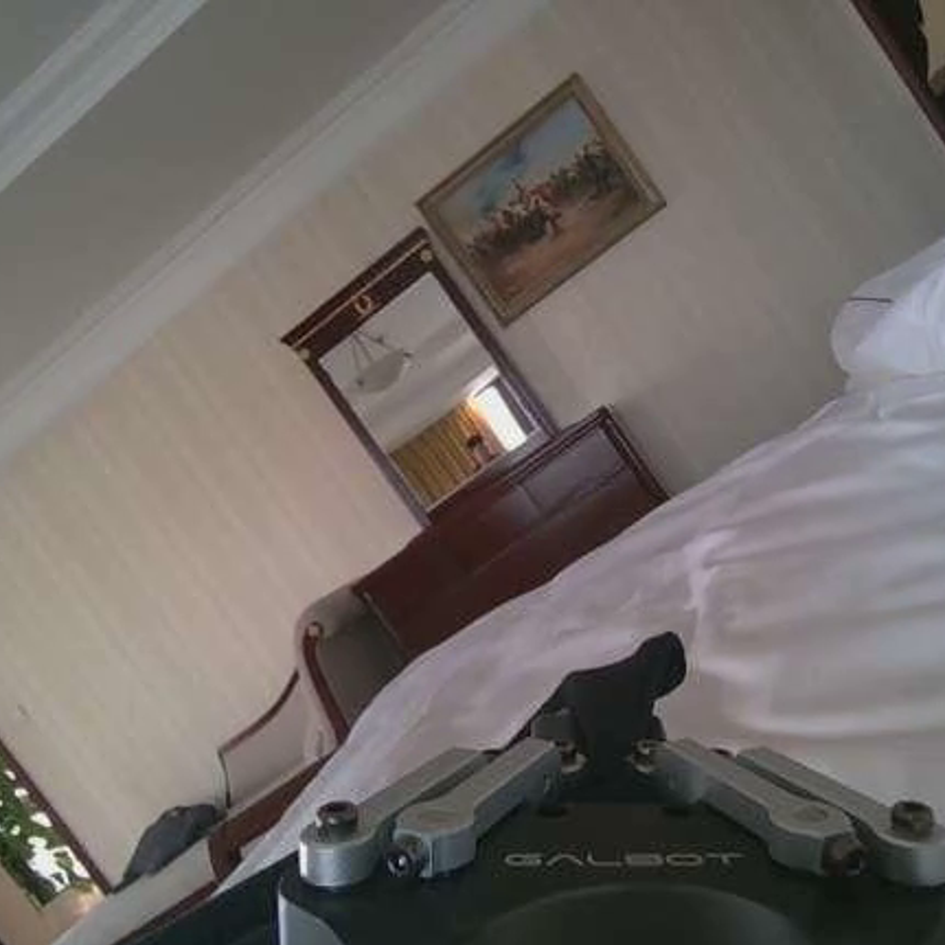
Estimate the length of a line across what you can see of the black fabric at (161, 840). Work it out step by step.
True size ≈ 43.4 cm
Endpoints: (126, 868), (208, 805)
Size in the image = √((208 - 126)² + (868 - 805)²) = 103 px
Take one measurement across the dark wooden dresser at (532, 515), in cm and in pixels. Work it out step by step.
True size ≈ 115.0 cm
Endpoints: (379, 619), (633, 447)
Size in the image = √((633 - 379)² + (619 - 447)²) = 307 px
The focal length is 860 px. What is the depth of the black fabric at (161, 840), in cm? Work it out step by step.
Depth = focal length × true size / size in the image = 860 × 43.4 / 103 = 362.4 cm
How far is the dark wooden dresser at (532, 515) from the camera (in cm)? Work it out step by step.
Depth = focal length × true size / size in the image = 860 × 115.0 / 307 = 322.1 cm
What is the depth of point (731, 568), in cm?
71.8
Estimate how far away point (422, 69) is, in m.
3.385
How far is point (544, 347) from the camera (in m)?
3.479
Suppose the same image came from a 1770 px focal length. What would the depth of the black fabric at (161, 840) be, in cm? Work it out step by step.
Depth = focal length × true size / size in the image = 1770 × 43.4 / 103 = 745.8 cm
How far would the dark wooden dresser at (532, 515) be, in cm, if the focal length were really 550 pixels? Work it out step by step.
Depth = focal length × true size / size in the image = 550 × 115.0 / 307 = 206.0 cm
